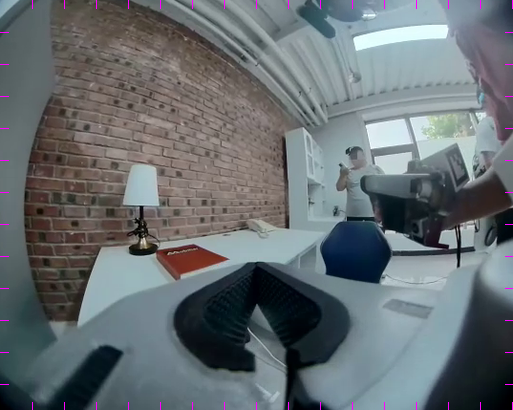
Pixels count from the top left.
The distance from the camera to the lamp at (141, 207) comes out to 0.5 m.
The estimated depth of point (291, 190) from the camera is 1.8 m.
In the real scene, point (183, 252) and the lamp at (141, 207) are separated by 0.3 m, point to point.
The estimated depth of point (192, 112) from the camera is 0.8 m.
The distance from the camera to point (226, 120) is 1.1 m.
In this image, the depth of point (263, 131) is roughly 1.5 m.
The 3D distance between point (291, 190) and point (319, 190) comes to 0.7 m.
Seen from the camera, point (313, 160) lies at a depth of 1.9 m.
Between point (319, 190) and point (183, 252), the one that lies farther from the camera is point (319, 190).
